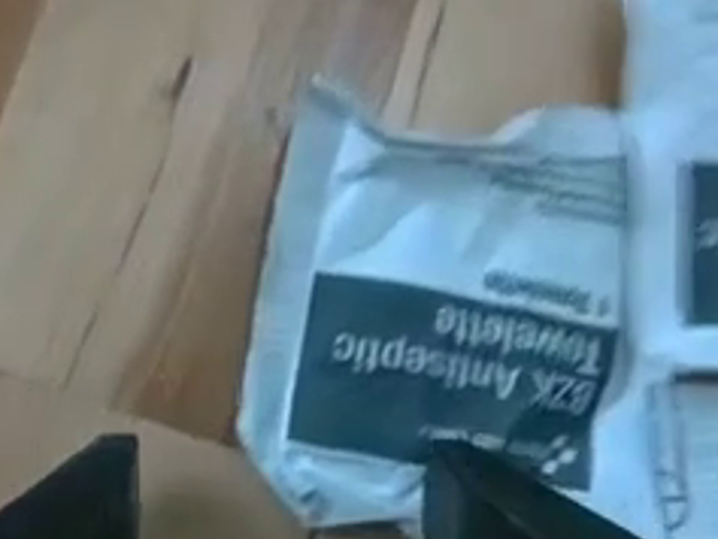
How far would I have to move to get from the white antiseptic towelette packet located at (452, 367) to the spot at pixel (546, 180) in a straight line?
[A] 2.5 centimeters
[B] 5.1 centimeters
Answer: A
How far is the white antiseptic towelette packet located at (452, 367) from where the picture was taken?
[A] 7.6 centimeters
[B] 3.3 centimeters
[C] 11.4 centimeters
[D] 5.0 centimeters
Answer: C
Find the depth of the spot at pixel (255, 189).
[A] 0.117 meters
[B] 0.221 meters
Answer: A
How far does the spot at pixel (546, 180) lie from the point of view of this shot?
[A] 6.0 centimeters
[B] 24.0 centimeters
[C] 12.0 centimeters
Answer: C
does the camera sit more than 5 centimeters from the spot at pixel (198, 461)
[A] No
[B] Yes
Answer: B
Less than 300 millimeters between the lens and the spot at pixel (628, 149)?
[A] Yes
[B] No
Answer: A
